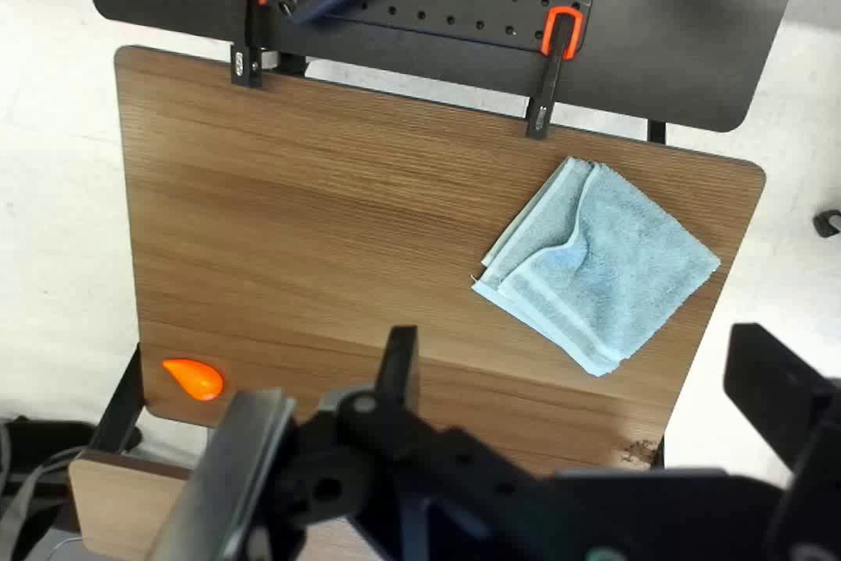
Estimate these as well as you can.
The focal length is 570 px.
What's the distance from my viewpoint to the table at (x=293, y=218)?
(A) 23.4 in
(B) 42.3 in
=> A
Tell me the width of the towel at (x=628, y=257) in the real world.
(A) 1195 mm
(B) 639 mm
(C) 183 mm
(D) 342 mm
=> C
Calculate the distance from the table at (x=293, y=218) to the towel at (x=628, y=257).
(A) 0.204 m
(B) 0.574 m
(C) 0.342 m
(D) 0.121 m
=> C
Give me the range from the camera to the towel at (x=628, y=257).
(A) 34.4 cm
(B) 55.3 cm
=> B
